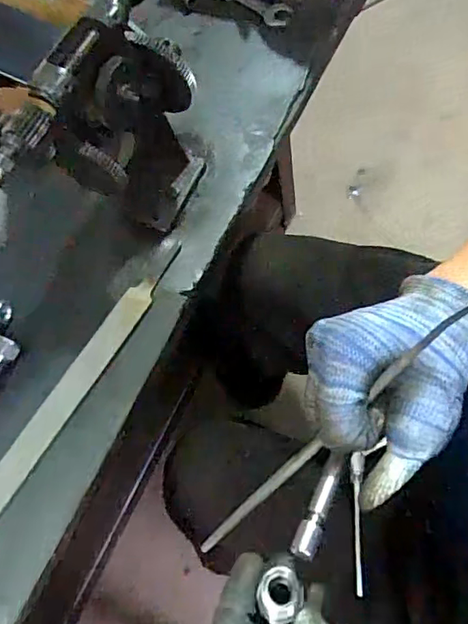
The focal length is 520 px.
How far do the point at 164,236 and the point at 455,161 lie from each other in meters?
0.927

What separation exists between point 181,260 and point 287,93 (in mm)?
217

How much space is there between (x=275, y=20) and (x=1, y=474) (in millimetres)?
505

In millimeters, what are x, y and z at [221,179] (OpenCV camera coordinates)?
(-12, -129, 492)

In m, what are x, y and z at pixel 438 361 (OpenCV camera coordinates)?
(0.095, 0.022, 0.243)

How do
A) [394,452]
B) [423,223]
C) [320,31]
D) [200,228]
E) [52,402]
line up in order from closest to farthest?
[394,452]
[52,402]
[200,228]
[320,31]
[423,223]

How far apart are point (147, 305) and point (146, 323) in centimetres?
1.5

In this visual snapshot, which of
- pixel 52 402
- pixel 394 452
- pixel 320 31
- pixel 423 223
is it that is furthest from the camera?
pixel 423 223

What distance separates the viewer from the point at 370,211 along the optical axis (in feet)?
3.738

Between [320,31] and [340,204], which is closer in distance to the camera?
[320,31]

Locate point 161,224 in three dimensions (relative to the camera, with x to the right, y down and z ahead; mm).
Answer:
(-65, -82, 475)

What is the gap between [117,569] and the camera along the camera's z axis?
0.918 m

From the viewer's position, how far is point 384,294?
57.5 cm

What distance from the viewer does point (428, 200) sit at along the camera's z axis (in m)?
1.125

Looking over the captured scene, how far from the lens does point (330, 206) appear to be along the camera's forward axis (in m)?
1.159

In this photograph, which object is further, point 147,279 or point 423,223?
point 423,223

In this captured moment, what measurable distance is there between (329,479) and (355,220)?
94.5 cm

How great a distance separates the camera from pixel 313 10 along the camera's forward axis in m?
0.573

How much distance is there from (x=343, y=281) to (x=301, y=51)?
294mm

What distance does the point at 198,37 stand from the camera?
55.5 centimetres

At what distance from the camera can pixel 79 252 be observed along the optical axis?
0.460 meters

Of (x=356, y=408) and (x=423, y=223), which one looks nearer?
(x=356, y=408)

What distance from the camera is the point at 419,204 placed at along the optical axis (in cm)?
112.6
